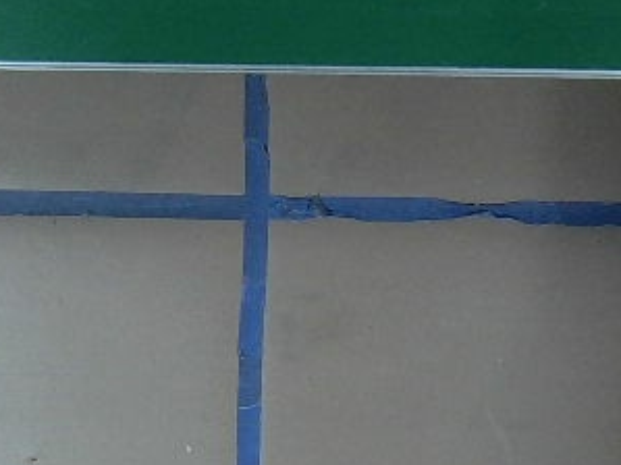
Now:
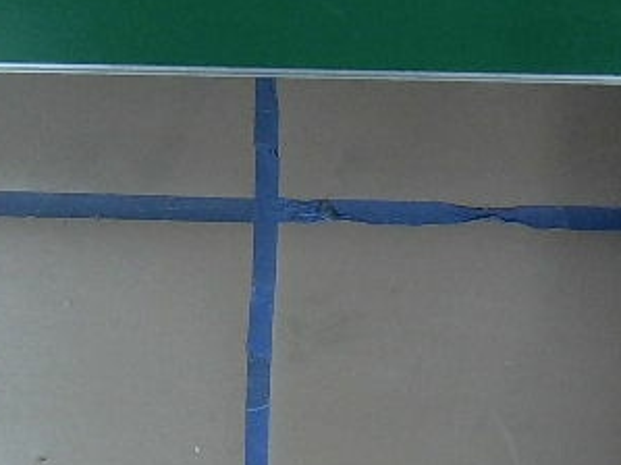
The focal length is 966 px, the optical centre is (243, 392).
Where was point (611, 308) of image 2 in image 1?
[605, 304]
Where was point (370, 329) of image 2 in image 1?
[362, 326]
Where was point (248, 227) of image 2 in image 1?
[239, 224]
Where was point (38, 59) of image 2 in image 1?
[23, 56]
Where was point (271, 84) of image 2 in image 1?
[260, 80]
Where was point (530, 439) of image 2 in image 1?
[524, 436]
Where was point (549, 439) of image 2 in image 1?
[543, 436]
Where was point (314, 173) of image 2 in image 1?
[305, 169]
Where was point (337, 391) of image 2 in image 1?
[329, 389]
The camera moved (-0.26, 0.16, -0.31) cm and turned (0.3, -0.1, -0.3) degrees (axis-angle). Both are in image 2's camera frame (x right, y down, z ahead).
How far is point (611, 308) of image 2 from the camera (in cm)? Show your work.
Match in image 1: (605, 304)
Lens distortion: small
Without the rotation = (605, 304) rotated by (-0.3, 0.1, 0.3) degrees = (607, 311)
Shift in x = 607 - 611 = -4 px, too small to triangulate
Depth by eye ≈ 41.3 cm
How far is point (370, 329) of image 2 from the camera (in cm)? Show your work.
Match in image 1: (362, 326)
Lens distortion: small
Without the rotation = (362, 326) rotated by (-0.3, 0.1, 0.3) degrees = (364, 332)
Shift in x = 364 - 370 = -6 px, too small to triangulate
Depth by eye ≈ 41.4 cm
